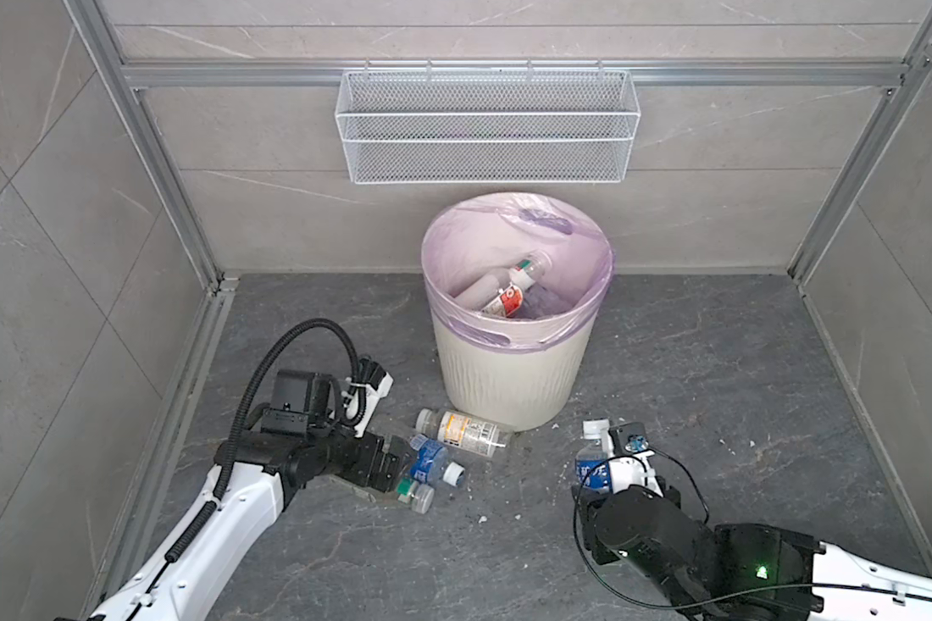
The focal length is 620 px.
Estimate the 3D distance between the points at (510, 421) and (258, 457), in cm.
47.2
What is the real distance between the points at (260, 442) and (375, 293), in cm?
61.7
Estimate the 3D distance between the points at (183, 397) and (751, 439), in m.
0.96
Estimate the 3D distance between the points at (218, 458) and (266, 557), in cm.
36.5
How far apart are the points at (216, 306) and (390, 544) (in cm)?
61.4
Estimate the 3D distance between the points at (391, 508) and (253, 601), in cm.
22.0
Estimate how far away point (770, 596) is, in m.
0.49
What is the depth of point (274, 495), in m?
0.57
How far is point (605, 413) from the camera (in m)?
1.03
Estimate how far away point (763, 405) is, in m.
1.04
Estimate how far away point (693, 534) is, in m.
0.53
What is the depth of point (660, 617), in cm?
82.9
